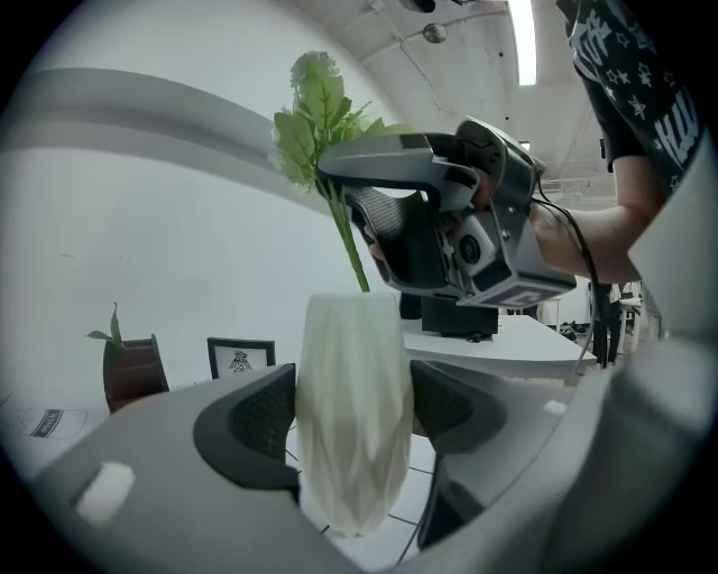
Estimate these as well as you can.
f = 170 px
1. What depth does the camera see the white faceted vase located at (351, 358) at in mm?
Around 69 millimeters
